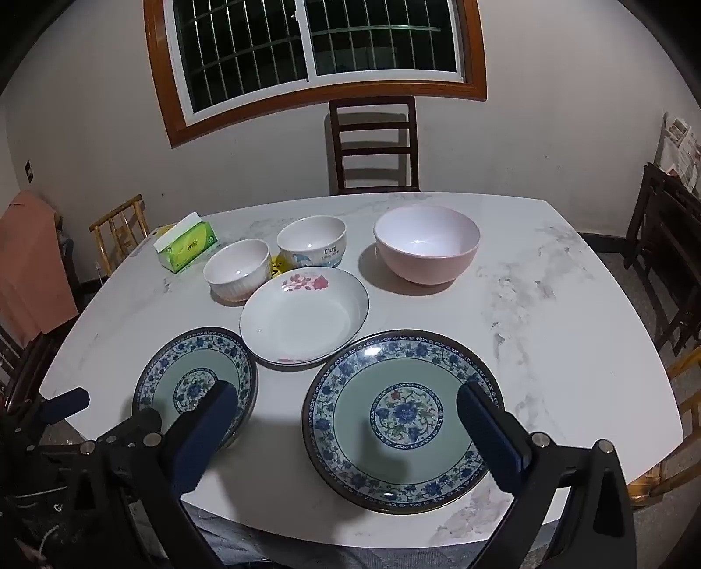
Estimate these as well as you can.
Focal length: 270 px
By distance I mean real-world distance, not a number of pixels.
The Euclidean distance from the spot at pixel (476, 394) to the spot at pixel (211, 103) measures 1623 mm.
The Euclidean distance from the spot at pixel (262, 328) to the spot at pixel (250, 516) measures 241 mm.
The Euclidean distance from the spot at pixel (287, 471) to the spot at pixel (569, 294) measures 473 mm.
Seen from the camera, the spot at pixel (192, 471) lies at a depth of 62 mm.
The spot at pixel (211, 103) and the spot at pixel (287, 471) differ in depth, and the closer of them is the spot at pixel (287, 471).
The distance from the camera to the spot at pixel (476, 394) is 93 mm.
